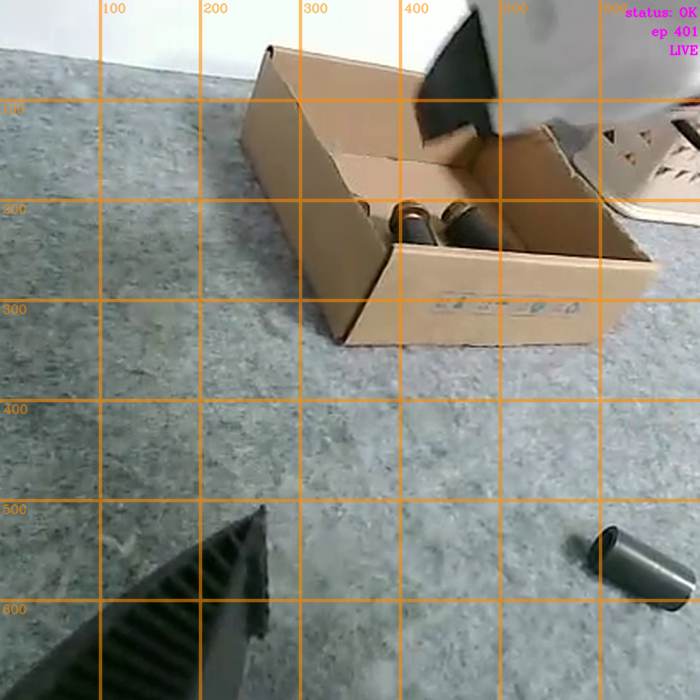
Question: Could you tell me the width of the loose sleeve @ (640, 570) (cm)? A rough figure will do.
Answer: 2

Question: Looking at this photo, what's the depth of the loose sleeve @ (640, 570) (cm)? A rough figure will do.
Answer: 28

